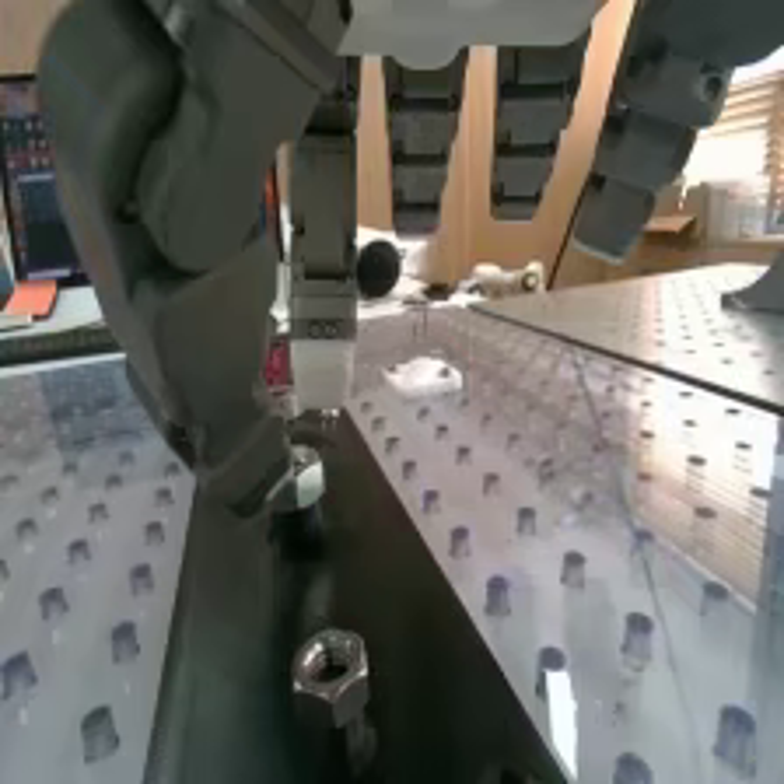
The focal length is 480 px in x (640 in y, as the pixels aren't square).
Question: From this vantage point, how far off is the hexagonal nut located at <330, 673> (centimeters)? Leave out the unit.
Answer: 8.6

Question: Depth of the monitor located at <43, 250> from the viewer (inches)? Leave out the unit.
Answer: 38.6

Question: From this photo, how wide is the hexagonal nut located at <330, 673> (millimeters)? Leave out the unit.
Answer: 12

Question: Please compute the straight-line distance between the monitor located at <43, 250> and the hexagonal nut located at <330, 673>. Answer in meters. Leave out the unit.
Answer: 1.173

